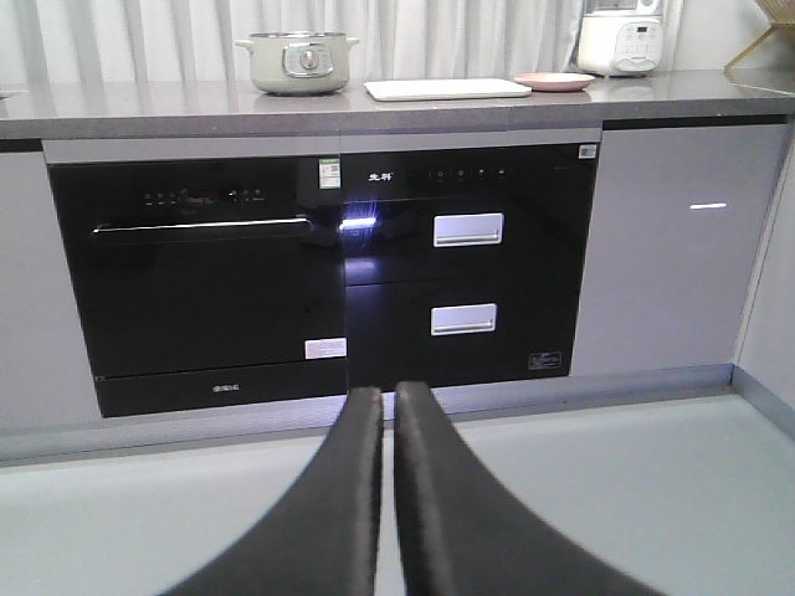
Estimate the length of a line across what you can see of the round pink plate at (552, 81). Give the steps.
Physical size ~ 17.2 cm
Edge pixels: (517, 81), (589, 81)
Apparent size = 589 - 517 = 72 px
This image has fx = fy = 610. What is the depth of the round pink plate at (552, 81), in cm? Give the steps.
Depth = focal length * physical size / apparent size = 610 * 17.2 / 72 = 145.7 cm
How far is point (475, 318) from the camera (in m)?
1.531
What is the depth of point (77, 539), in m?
1.273
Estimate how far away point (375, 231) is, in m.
1.394
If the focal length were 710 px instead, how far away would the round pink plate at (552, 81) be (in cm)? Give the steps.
Depth = focal length * physical size / apparent size = 710 * 17.2 / 72 = 169.6 cm
